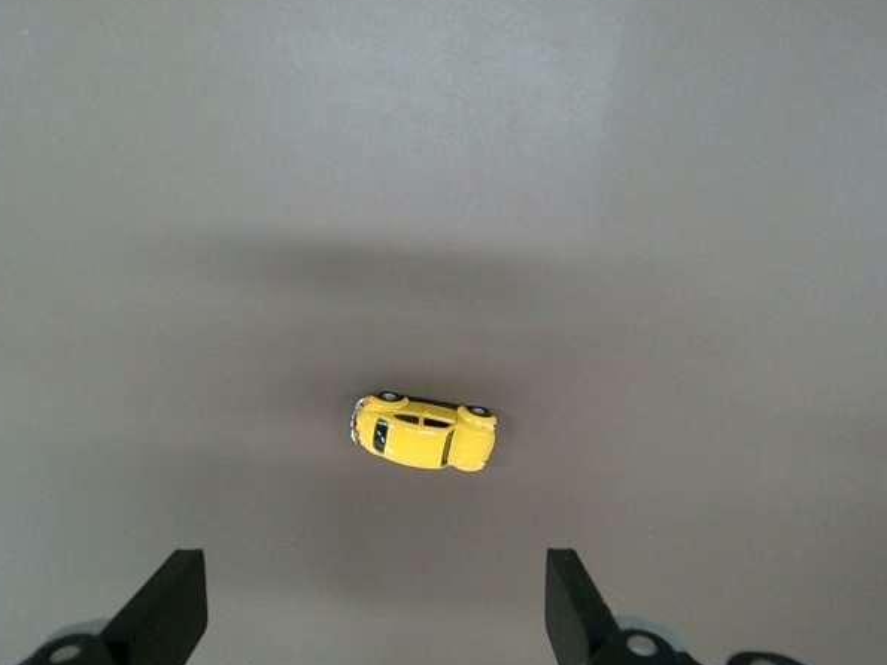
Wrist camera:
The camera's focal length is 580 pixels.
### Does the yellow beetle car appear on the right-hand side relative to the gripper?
yes

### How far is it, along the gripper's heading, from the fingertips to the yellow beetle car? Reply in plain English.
The yellow beetle car: 24.9 cm.

